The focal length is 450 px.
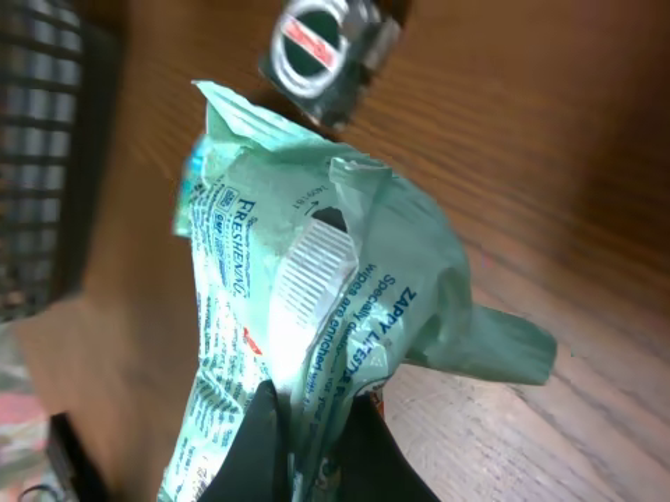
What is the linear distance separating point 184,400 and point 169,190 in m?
0.18

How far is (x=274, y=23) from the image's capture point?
11.56 inches

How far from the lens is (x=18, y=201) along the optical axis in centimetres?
41.9

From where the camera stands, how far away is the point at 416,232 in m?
0.09

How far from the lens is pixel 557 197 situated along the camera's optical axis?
0.620 feet

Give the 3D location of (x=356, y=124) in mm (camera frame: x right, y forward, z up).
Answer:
(11, 253, 70)

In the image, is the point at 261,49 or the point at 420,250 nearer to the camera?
the point at 420,250

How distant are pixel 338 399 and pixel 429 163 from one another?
169 mm

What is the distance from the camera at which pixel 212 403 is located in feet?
0.37

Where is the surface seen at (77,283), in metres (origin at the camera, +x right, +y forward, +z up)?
(-0.306, 0.514, -0.039)

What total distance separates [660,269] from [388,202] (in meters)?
0.13

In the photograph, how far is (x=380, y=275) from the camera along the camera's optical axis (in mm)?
77

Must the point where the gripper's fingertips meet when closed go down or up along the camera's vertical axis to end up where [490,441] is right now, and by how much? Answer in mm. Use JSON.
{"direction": "down", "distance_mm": 51}

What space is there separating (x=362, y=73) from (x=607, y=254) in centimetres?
14.1

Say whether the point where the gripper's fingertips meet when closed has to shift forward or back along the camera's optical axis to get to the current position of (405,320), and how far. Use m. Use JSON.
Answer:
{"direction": "back", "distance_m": 0.018}

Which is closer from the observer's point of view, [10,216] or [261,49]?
[261,49]

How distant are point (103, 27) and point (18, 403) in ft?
2.79

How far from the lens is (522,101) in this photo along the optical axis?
0.20 metres

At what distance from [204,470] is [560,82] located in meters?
0.19

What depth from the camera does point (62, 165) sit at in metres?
0.44

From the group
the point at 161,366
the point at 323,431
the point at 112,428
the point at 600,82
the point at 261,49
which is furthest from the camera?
the point at 112,428

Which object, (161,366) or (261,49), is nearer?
(261,49)

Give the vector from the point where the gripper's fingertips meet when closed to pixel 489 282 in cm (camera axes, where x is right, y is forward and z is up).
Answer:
(7.6, 11.3, 2.0)

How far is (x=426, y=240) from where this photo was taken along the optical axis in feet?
0.29

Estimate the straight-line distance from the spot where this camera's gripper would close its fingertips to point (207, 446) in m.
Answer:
0.03

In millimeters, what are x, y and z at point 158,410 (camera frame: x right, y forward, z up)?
(-165, 410, -149)

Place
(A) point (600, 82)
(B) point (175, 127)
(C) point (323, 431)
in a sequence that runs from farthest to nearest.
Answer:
(B) point (175, 127) → (A) point (600, 82) → (C) point (323, 431)
